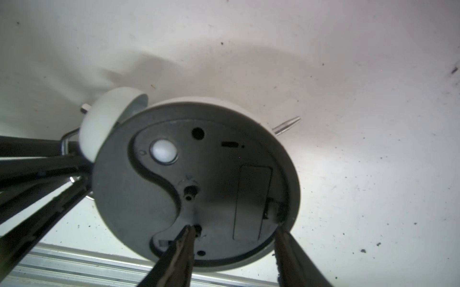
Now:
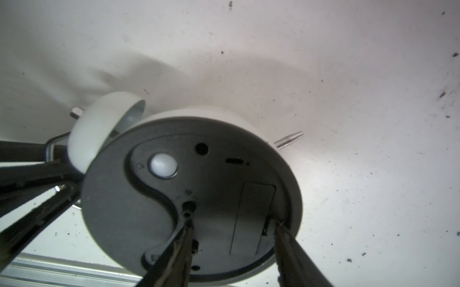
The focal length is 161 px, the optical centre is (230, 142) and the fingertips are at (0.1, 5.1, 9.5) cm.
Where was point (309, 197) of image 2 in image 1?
[317, 185]
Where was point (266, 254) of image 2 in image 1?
[268, 239]
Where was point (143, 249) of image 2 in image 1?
[150, 234]
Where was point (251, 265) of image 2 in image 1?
[254, 250]
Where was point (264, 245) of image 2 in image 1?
[266, 229]
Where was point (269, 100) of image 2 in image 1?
[271, 88]
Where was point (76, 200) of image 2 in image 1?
[90, 190]
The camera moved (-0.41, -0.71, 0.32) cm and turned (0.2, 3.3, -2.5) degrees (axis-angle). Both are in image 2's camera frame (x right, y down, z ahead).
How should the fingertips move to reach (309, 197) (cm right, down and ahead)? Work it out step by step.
Match in image 1: (317, 185)
Lens distortion: small
Without the rotation = (317, 185) rotated by (-0.2, -3.3, 2.5) degrees = (304, 188)
Shift in y = 188 - 197 = -9 px, too small to triangulate
Estimated depth ≈ 15.6 cm
Right of the camera ≈ 7.7 cm
Down from the camera ≈ 5.0 cm
Offset = (right, down, depth) - fingertips = (7.7, 5.0, 15.6) - (0.1, 5.1, 9.5) = (7.6, -0.1, 6.1) cm
Between the fingers? no
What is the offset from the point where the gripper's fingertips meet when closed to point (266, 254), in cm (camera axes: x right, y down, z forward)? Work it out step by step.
Match in image 1: (268, 239)
Lens distortion: small
Without the rotation = (268, 239) rotated by (-0.2, -3.3, 2.5) degrees = (254, 240)
Shift in y = 240 - 254 = -14 px
Pixels from centre = 240 - 142 = 98 px
Depth = (focal length × move down - pixels from centre × move ahead) / shift = (161 × (-0.71) - 98 × 0.32) / (-14) = (-114.31 - 31.36) / (-14) = -145.67 / (-14) = 10.4 cm
Right of the camera ≈ 2.3 cm
Down from the camera ≈ 6.8 cm
Offset = (right, down, depth) - fingertips = (2.3, 6.8, 10.4) - (0.1, 5.1, 9.5) = (2.2, 1.7, 0.9) cm
Between the fingers? no
